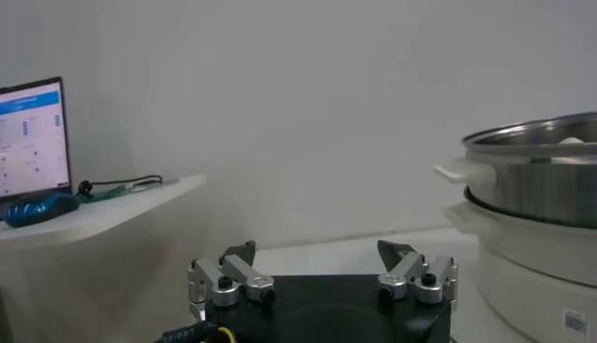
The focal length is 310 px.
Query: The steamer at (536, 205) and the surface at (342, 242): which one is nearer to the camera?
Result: The steamer at (536, 205)
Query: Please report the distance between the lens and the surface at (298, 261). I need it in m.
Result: 0.637 m
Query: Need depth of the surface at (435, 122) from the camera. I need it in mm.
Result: 653 mm
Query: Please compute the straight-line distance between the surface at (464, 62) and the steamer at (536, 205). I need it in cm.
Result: 43.9 cm
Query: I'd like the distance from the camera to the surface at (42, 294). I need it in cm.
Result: 88.5 cm
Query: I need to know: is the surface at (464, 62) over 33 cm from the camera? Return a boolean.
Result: True
